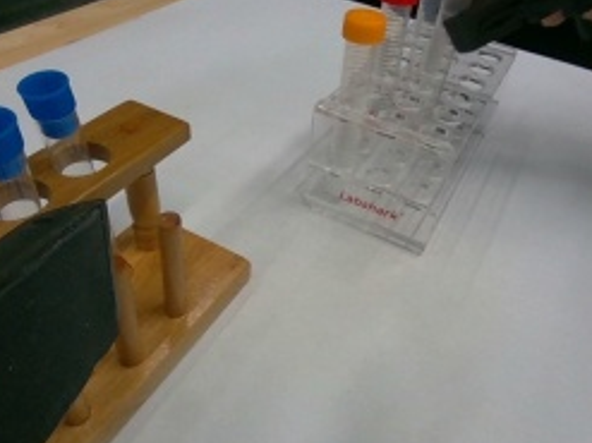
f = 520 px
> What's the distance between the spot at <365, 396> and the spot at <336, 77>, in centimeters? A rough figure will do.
30 cm.
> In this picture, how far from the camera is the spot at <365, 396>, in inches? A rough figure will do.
9 in.
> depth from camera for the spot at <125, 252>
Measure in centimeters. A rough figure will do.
27 cm.
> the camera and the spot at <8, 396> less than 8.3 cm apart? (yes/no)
Yes.
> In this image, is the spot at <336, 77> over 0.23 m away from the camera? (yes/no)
Yes.
